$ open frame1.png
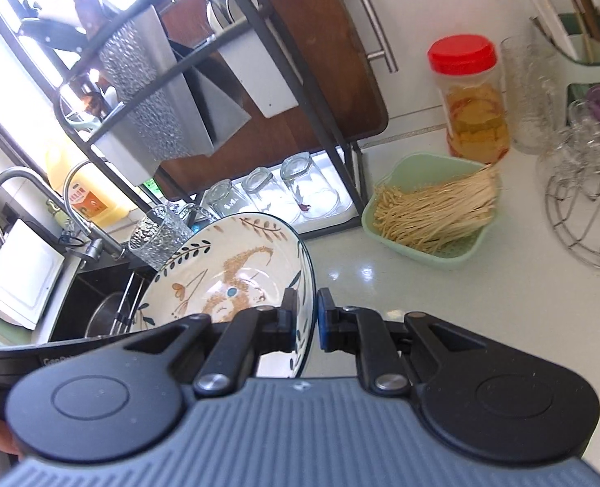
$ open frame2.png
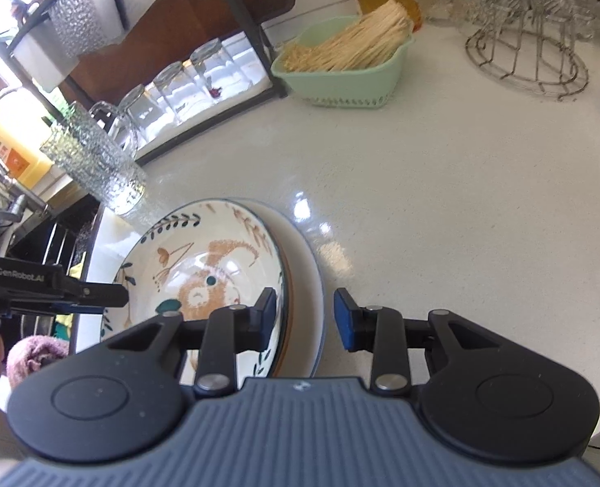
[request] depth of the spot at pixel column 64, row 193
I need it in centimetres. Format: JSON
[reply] {"result_cm": 53.8}
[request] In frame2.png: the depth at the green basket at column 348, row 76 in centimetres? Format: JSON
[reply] {"result_cm": 23.1}
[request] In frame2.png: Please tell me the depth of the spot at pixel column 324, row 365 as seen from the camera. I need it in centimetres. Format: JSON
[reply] {"result_cm": 18.7}
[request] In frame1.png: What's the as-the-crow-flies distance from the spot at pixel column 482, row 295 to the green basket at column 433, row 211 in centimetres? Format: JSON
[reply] {"result_cm": 10.6}
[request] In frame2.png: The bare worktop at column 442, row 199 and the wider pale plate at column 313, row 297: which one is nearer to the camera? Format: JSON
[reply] {"result": "wider pale plate"}
